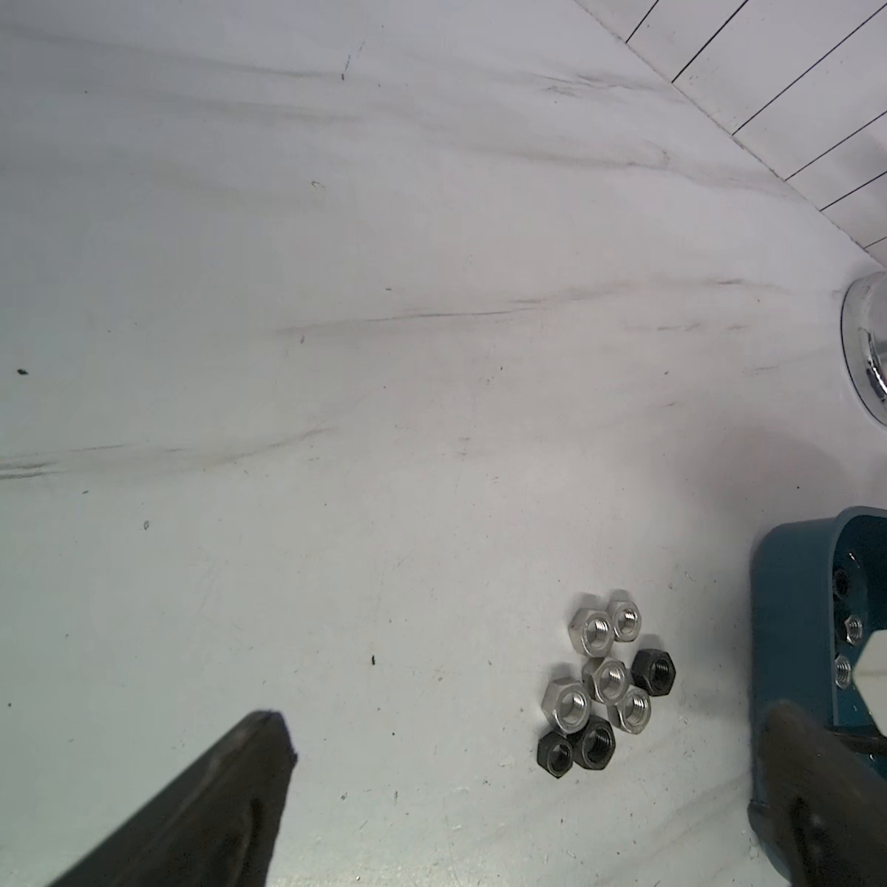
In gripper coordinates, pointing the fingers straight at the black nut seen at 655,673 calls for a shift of 98 mm right and 175 mm down.
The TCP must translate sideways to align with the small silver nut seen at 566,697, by 38 mm right.
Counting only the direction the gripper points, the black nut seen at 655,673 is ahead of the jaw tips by 157 mm.
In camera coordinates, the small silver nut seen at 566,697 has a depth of 283 mm.
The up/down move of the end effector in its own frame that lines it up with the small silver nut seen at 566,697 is 160 mm down.
